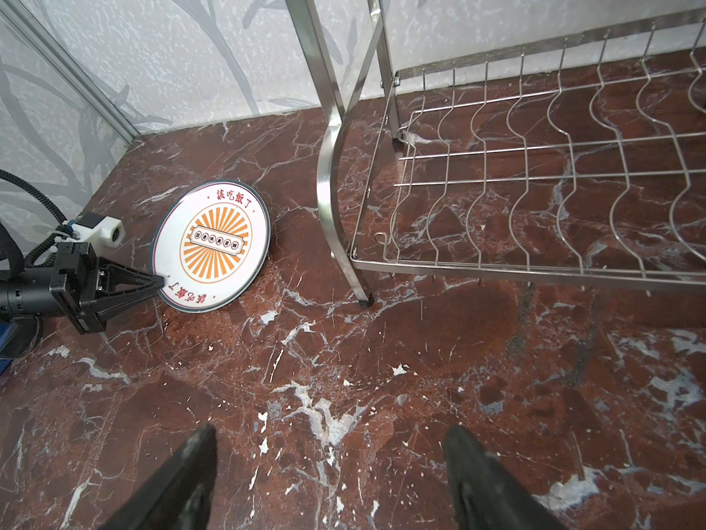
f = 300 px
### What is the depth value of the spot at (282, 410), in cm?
28.3 cm

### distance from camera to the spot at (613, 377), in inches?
9.4 in

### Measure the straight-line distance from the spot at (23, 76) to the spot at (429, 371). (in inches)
35.2 in

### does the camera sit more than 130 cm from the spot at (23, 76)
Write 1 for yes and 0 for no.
0

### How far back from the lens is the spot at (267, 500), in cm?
25.0 cm

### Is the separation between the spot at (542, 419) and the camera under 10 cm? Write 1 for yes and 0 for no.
0

